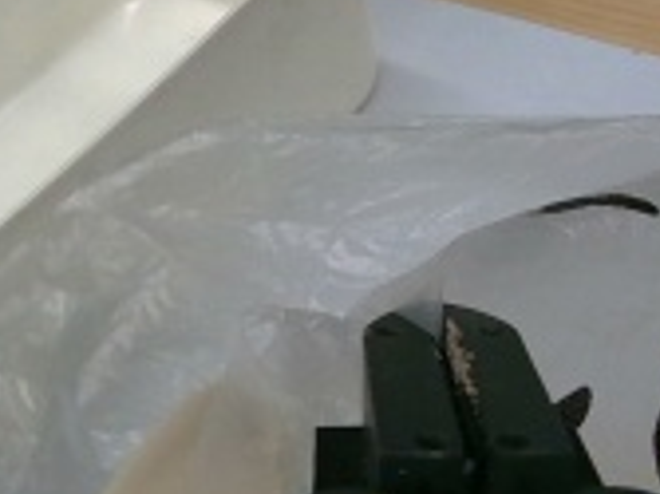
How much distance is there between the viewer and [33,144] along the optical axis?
0.433 m

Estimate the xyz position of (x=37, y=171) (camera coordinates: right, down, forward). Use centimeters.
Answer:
(-14.0, -3.6, 42.0)

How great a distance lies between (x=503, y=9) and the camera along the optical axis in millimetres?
432

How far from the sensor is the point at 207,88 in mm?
297

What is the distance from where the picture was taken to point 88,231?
10.60 inches

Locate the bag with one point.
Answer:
(266, 223)

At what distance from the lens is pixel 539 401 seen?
0.270ft

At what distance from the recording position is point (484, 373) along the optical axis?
3.47 inches

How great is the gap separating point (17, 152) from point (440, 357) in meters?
0.381

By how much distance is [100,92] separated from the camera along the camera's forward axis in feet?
1.458

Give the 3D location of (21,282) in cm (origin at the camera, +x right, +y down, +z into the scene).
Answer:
(-9.6, 1.1, 26.9)

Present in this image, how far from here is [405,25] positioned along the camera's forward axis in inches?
16.32

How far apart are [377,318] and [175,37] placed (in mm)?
370

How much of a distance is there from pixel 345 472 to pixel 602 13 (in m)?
0.374

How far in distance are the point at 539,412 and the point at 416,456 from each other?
1.3 centimetres
